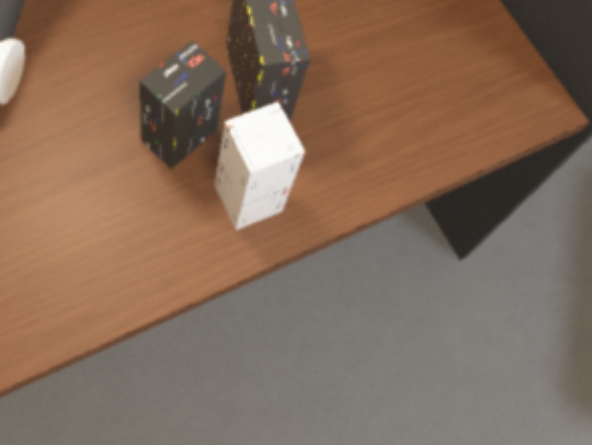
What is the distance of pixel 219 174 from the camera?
1.156m

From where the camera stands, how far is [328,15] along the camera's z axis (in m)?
1.346

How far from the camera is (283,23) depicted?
1097 mm

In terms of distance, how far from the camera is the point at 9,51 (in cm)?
112.2

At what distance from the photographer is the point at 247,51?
114.2 cm

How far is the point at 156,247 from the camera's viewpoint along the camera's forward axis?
115.9 centimetres

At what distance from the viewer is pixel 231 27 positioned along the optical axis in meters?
1.228

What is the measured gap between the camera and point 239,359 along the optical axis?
5.910ft
